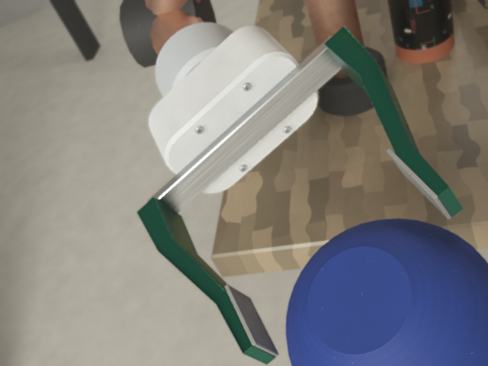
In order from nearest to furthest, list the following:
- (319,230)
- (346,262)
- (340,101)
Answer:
1. (346,262)
2. (319,230)
3. (340,101)

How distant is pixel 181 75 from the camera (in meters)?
0.316

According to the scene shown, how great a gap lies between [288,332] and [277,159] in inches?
11.07

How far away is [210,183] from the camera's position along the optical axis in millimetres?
312

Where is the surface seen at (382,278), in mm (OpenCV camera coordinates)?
(50, 35, 200)

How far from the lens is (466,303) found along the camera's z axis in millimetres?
190

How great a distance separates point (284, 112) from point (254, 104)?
0.057 ft

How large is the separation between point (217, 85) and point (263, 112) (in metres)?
0.028

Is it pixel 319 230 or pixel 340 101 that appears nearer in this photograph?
pixel 319 230

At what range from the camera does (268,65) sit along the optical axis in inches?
11.26

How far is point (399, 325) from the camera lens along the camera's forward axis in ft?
0.617

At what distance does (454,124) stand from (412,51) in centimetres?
10.2

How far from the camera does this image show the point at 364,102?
489 millimetres

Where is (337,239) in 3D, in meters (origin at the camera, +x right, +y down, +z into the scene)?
(0.039, 0.023, 0.227)

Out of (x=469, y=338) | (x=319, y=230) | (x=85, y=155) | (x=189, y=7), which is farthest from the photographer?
(x=85, y=155)

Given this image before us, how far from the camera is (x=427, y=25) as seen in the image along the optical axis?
1.625ft

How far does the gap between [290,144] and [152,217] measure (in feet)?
0.764

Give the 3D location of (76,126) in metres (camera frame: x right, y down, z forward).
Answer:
(-0.616, -0.209, 2.024)

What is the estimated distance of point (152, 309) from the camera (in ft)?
4.226

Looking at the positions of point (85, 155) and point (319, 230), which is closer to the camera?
point (319, 230)

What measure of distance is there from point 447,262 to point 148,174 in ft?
4.965

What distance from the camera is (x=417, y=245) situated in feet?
0.672
